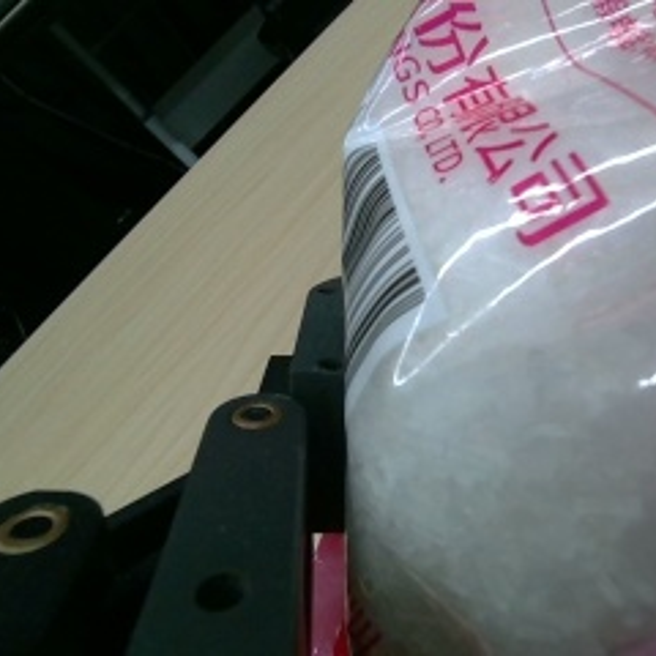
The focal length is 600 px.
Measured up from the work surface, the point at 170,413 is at 0 centimeters.
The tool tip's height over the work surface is 8 centimeters.
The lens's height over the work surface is 16 centimeters.
